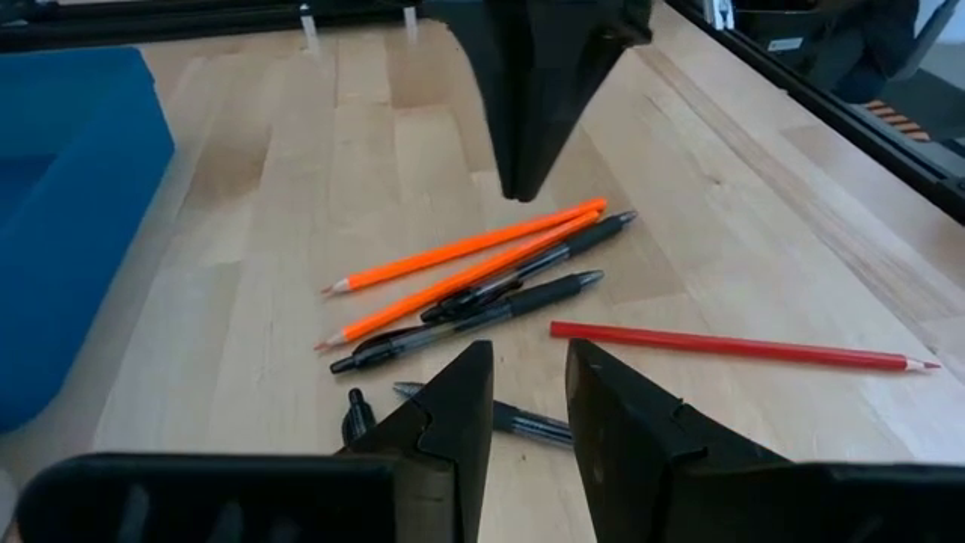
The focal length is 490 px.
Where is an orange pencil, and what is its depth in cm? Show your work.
Position in the image: (537, 243)
Endpoints: (316, 349), (599, 214)
Apparent span = √((599 - 316)² + (349 - 214)²) = 314 px
Real span ≈ 17.4 cm
Depth = focal length · real span / apparent span = 490 · 17.4 / 314 = 27.2 cm
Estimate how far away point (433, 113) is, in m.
0.39
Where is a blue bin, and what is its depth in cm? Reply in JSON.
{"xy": [85, 134], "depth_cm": 24.3}
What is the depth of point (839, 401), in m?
0.21
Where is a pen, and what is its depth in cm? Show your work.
Position in the image: (561, 288)
Endpoints: (330, 369), (602, 274)
Apparent span = √((602 - 330)² + (369 - 274)²) = 288 px
Real span ≈ 14.2 cm
Depth = focal length · real span / apparent span = 490 · 14.2 / 288 = 24.2 cm
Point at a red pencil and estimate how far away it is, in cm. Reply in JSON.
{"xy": [635, 337], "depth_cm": 23.0}
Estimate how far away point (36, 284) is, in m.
0.20
